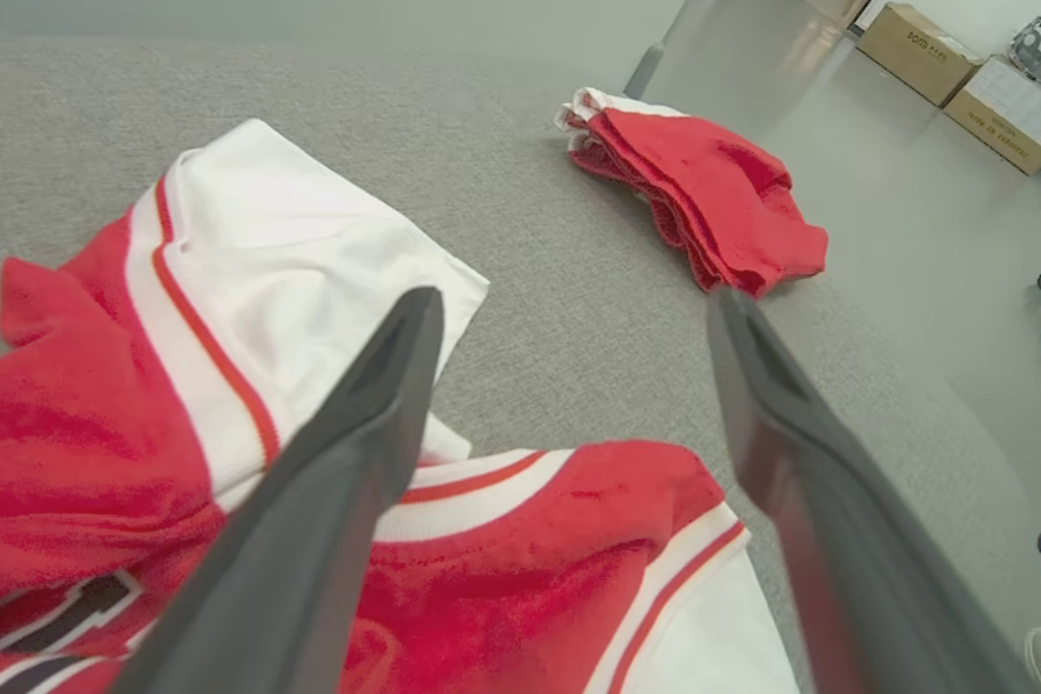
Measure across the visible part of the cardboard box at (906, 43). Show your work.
Real span ≈ 52.4 cm
Edges: (874, 20), (962, 85)
Span in the image = √((962 − 874)² + (85 − 20)²) = 109 px
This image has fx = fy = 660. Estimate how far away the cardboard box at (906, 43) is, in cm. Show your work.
Depth = focal length × real span ÷ span in the image = 660 × 52.4 ÷ 109 = 317.3 cm
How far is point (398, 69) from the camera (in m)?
0.399
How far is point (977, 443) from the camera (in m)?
0.424
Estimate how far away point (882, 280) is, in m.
1.608
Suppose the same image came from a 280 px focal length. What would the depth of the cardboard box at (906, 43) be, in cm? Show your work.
Depth = focal length × real span ÷ span in the image = 280 × 52.4 ÷ 109 = 134.6 cm
